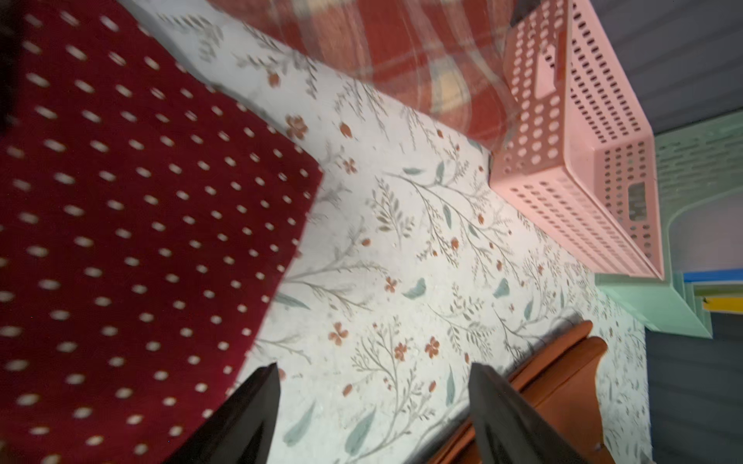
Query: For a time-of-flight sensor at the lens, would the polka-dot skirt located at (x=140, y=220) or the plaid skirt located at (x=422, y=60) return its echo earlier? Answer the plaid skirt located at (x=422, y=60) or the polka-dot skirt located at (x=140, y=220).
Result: The polka-dot skirt
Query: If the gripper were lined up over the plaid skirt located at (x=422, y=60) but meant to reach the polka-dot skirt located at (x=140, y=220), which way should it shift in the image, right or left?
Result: Left
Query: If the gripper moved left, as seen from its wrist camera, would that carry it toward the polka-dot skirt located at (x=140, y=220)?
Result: Yes
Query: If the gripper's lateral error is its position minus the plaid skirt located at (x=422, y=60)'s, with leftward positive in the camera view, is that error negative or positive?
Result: Positive
